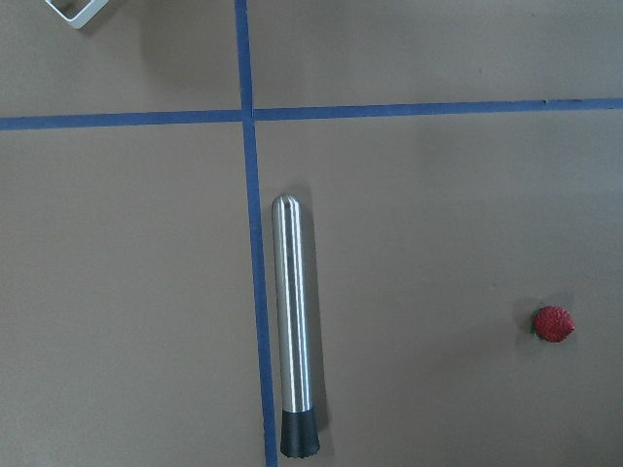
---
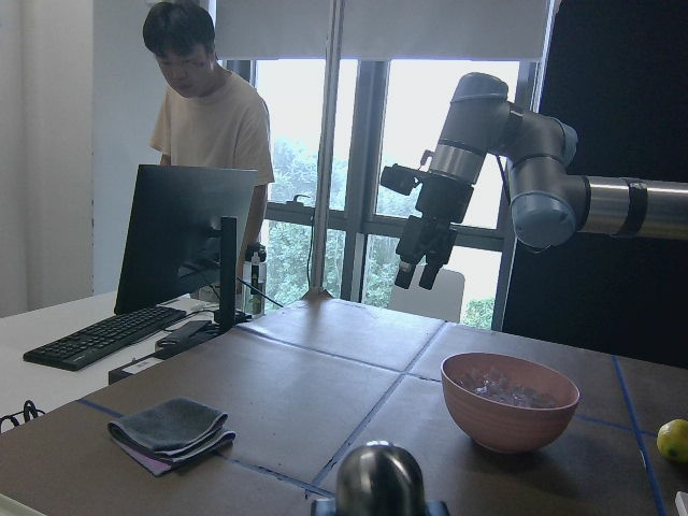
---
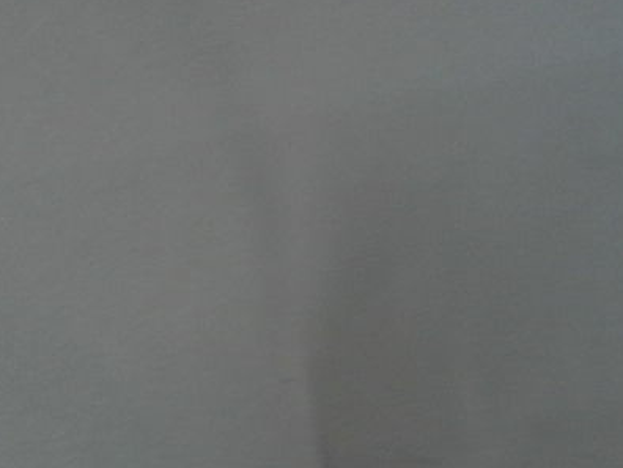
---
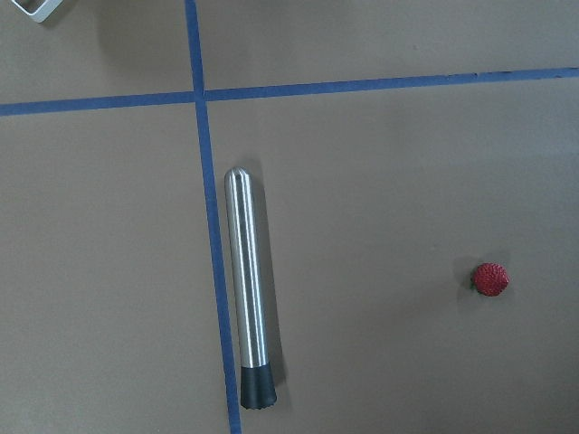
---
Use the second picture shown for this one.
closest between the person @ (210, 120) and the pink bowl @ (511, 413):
pink bowl
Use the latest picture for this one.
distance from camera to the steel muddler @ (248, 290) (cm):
36.8
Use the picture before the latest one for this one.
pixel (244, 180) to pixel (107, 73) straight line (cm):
3.7
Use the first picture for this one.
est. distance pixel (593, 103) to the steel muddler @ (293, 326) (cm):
33.9
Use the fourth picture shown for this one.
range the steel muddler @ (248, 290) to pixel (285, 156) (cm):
12.6
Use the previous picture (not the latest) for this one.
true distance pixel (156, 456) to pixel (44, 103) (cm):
8.2
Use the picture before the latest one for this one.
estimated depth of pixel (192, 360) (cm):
16.3
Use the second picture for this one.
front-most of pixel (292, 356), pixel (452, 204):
pixel (452, 204)
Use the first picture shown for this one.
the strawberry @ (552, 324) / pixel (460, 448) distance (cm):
13.5
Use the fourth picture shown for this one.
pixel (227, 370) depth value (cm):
38.3
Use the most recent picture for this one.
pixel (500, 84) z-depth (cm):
41.3
